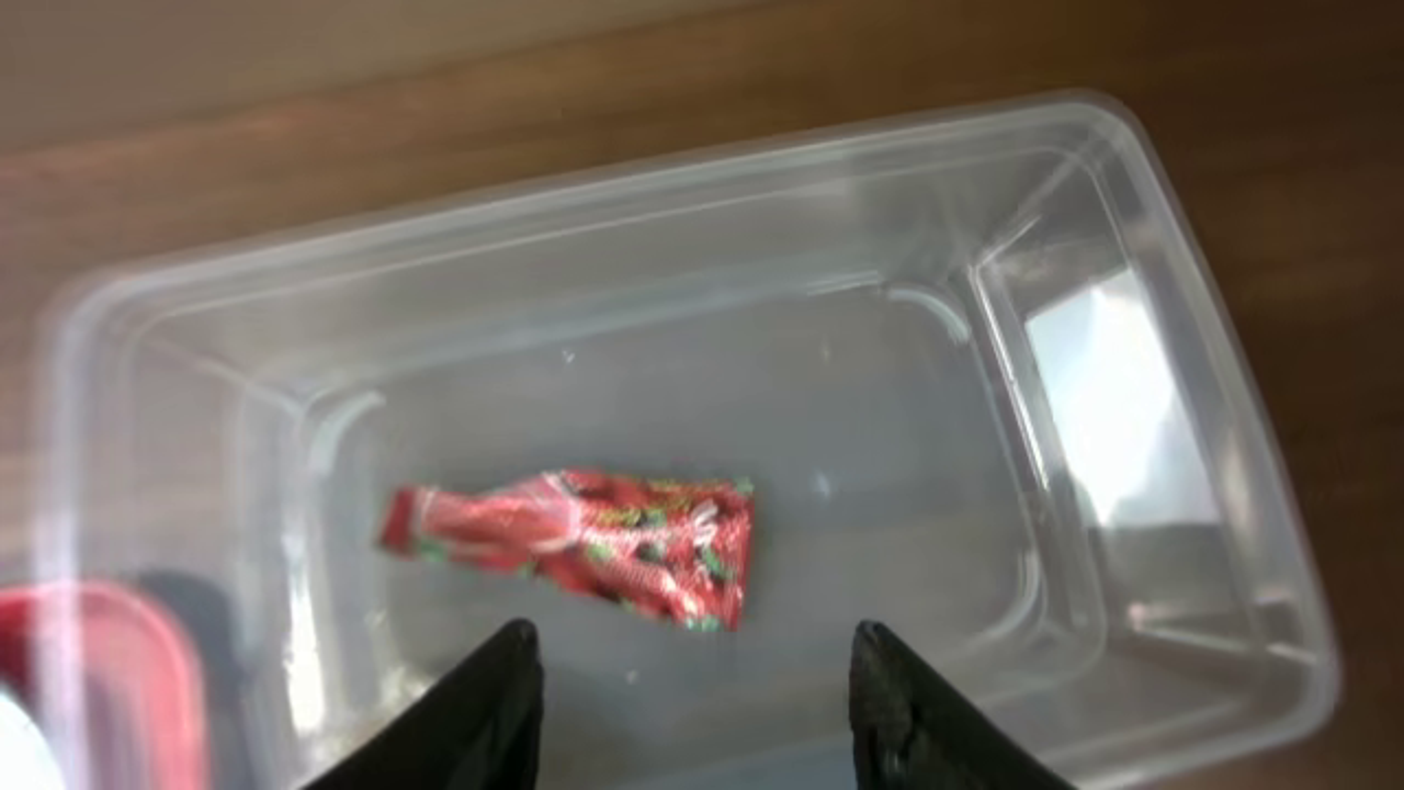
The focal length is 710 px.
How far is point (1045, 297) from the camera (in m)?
0.266
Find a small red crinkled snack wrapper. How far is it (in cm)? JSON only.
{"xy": [637, 538], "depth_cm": 26.5}
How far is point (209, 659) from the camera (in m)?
0.262
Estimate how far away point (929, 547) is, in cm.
28.4
